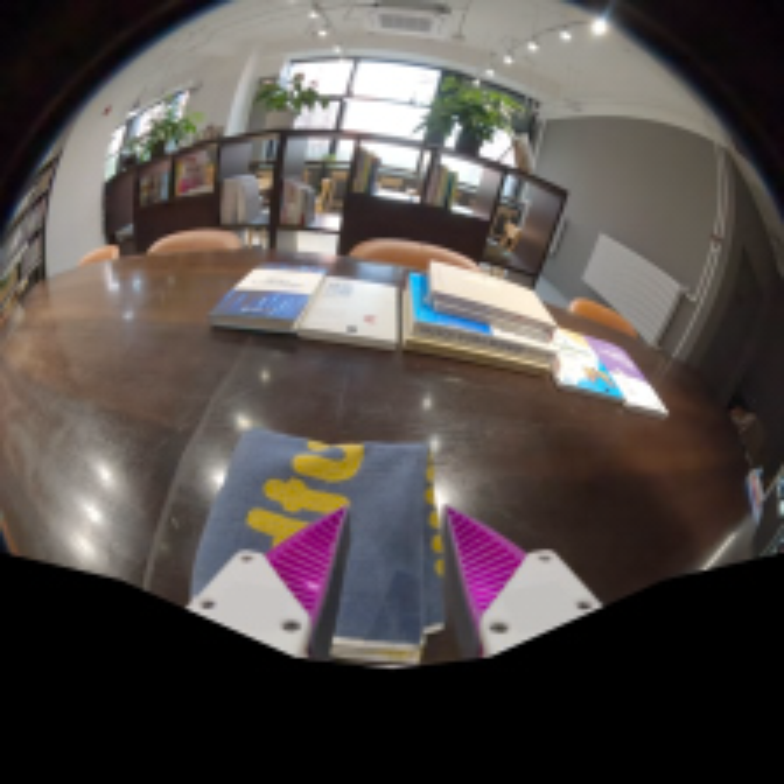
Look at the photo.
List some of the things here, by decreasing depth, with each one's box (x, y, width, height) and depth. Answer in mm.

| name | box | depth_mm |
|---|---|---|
| white radiator | [584, 234, 102, 112] | 2005 |
| dark wooden bookshelf | [105, 130, 462, 154] | 1360 |
| stack of books | [427, 164, 31, 46] | 1260 |
| stack of books | [354, 147, 28, 45] | 1236 |
| orange chair | [570, 298, 67, 38] | 868 |
| orange chair | [350, 238, 130, 35] | 794 |
| orange chair | [147, 228, 98, 28] | 717 |
| stack of books | [553, 329, 115, 87] | 552 |
| colorful paperback book | [588, 336, 80, 80] | 521 |
| white book | [298, 276, 101, 74] | 489 |
| stack of books | [402, 262, 154, 112] | 468 |
| blue and white book | [210, 266, 116, 66] | 453 |
| blue and white book | [406, 273, 150, 87] | 444 |
| blue-grey cloth | [192, 430, 252, 214] | 174 |

